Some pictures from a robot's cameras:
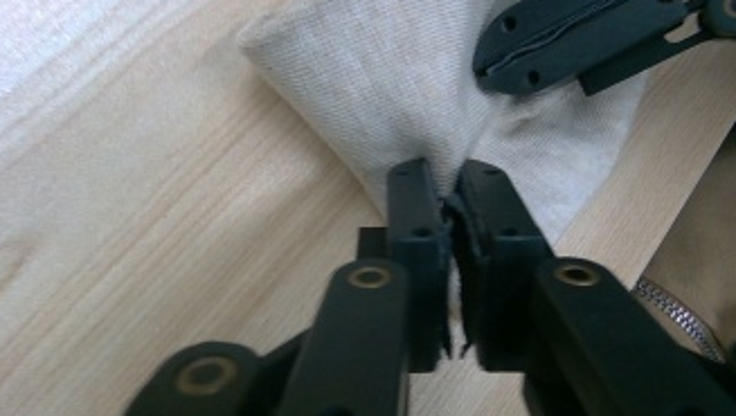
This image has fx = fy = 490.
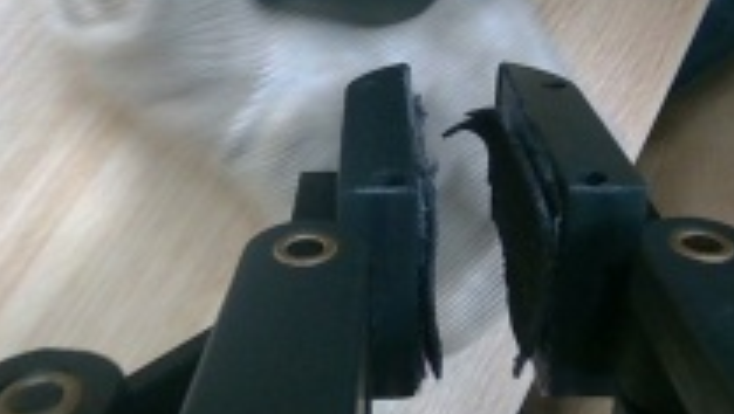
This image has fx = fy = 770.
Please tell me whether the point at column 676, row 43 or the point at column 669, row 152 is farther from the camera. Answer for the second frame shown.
the point at column 669, row 152

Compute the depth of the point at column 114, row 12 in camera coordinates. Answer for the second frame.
107 millimetres

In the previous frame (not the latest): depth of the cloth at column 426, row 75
89 millimetres

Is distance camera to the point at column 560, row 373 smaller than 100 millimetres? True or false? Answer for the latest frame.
true

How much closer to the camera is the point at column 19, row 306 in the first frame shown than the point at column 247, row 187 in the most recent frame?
26 millimetres

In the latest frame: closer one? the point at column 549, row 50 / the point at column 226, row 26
the point at column 226, row 26

